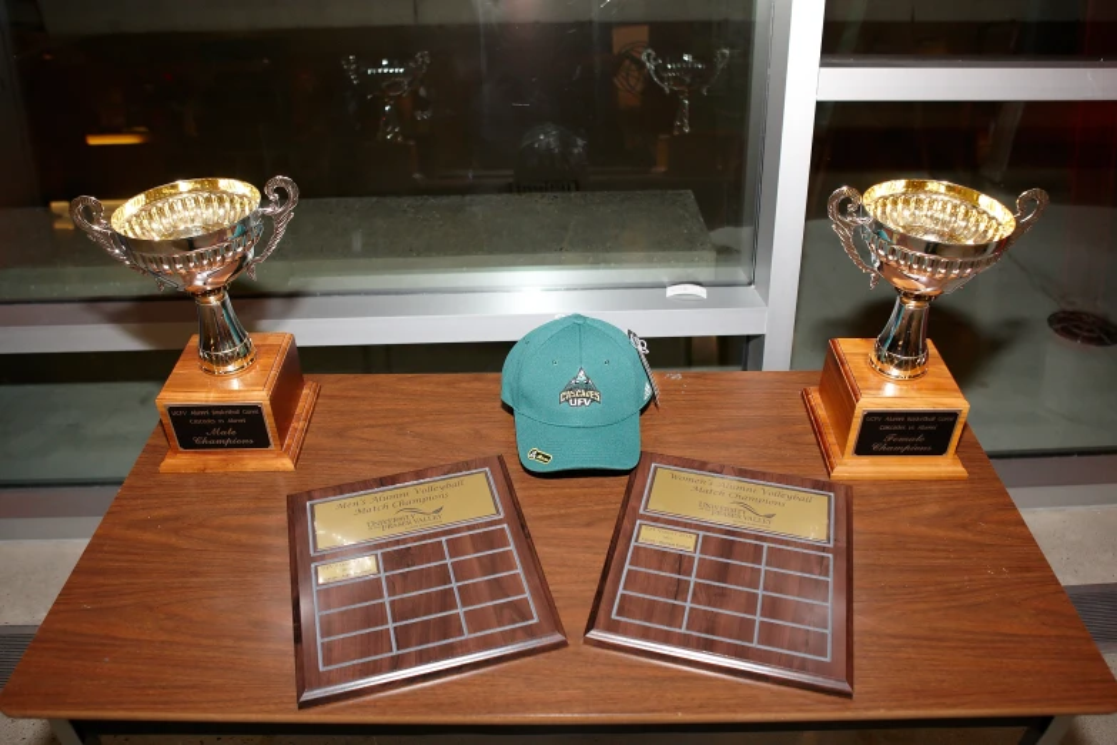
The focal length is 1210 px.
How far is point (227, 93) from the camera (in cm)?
189.0
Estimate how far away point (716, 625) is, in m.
1.22
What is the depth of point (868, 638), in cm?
121.9
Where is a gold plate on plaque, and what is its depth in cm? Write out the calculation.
Position in the image: (403, 510)
Edges: (313, 528), (491, 493)
Size in the image = √((491 - 313)² + (528 - 493)²) = 181 px
Actual size ≈ 20.2 cm
Distance from the camera = focal length · actual size / size in the image = 1210 · 20.2 / 181 = 135.0 cm
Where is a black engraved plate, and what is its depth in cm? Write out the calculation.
Position in the image: (220, 427)
Edges: (171, 423), (267, 430)
Size in the image = √((267 - 171)² + (430 - 423)²) = 96 px
Actual size ≈ 11.1 cm
Distance from the camera = focal length · actual size / size in the image = 1210 · 11.1 / 96 = 139.9 cm
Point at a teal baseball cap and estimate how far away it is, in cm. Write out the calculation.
Position in the image: (577, 396)
Edges: (559, 318), (591, 467)
Size in the image = √((591 - 559)² + (467 - 318)²) = 152 px
Actual size ≈ 17.5 cm
Distance from the camera = focal length · actual size / size in the image = 1210 · 17.5 / 152 = 139.3 cm
